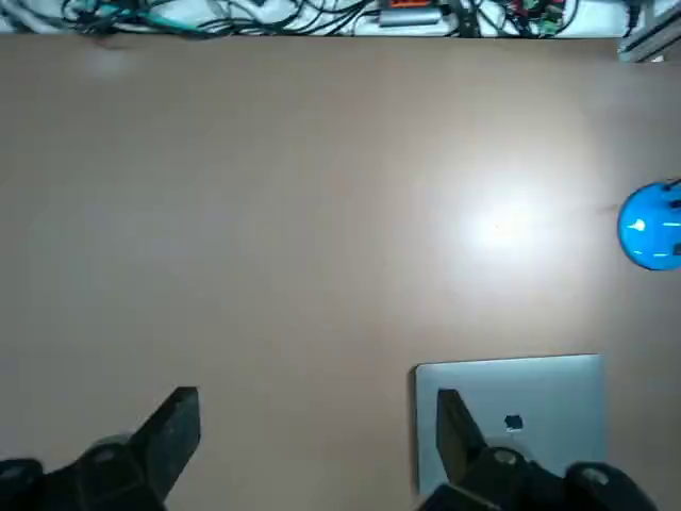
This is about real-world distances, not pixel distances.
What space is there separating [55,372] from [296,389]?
364 millimetres

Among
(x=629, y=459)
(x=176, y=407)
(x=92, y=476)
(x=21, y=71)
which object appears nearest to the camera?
(x=92, y=476)

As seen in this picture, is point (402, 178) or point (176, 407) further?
point (402, 178)

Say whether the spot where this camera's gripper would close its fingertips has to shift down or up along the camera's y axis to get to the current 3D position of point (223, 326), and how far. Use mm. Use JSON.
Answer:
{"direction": "down", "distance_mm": 48}

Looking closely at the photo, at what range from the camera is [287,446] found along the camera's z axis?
2.078 ft

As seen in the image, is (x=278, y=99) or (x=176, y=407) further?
(x=278, y=99)

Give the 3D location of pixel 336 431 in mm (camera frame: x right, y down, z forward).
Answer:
(-9, 263, 637)

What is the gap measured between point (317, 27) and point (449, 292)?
45.3 centimetres

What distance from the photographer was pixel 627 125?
2.138ft

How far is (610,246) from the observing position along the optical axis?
654 mm

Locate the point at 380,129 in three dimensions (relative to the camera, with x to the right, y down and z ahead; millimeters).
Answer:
(58, -203, 635)

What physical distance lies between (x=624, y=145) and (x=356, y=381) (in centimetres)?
56.5

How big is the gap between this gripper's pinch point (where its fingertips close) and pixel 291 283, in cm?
48.1

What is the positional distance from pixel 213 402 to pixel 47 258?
331mm

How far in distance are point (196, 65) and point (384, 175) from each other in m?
0.330

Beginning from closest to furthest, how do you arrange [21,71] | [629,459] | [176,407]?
[176,407]
[21,71]
[629,459]

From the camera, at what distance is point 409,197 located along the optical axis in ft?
2.095

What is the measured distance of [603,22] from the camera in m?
0.651

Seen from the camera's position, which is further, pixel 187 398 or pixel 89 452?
pixel 187 398

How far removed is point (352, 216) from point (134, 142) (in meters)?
0.348

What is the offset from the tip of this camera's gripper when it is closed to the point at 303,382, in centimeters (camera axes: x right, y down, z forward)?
(-5.1, 13.6, 47.8)

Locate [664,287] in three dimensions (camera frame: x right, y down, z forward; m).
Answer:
(0.519, 0.043, 0.659)

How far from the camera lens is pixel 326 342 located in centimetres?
63.5

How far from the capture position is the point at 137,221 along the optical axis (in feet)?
2.035

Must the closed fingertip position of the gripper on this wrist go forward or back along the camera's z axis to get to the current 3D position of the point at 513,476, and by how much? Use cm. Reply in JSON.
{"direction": "back", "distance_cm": 6.7}

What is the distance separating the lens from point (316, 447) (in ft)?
2.084

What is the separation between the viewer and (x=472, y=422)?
0.115m
